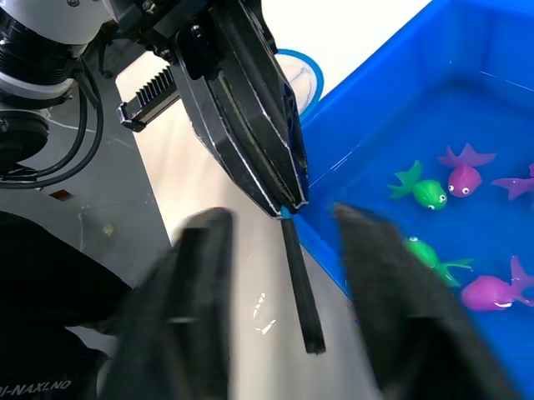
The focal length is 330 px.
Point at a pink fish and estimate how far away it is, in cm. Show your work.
Pixel: (464, 179)
Opposite edges: (441, 157), (480, 177)
Size in pixels = sqrt((480 - 441)^2 + (177 - 157)^2) = 44 px
True size ≈ 2.8 cm
Depth = focal length * true size / size in pixels = 330 * 2.8 / 44 = 21.0 cm
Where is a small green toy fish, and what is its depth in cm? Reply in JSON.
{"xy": [429, 193], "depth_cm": 20.8}
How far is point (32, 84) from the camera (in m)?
0.221
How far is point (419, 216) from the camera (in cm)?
21.5
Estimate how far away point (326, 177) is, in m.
0.254
